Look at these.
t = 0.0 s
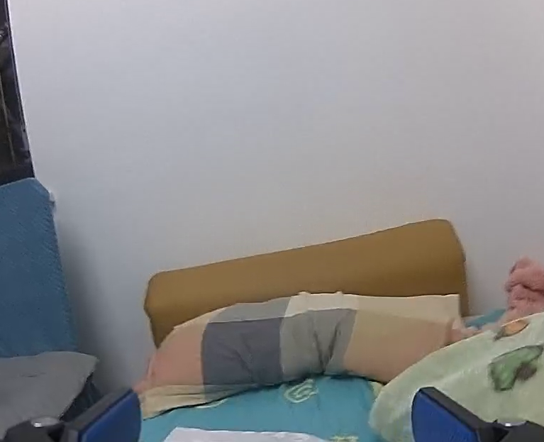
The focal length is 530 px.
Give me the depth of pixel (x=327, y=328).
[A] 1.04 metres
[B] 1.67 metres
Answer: A
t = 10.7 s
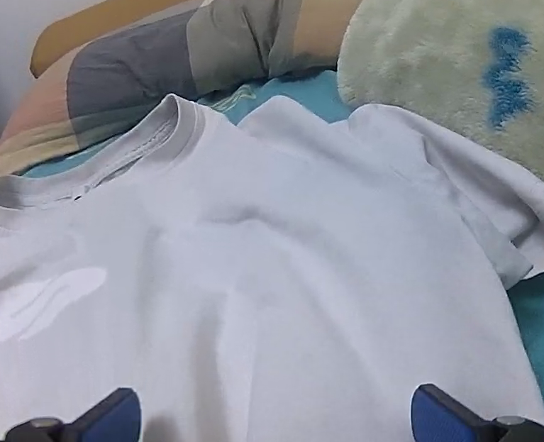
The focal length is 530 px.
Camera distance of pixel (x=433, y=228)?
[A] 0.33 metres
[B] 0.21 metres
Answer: B
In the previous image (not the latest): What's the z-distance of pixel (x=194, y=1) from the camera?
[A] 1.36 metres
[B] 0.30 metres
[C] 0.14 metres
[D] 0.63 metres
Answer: A
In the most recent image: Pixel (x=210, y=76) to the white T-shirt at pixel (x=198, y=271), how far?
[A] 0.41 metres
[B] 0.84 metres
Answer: A
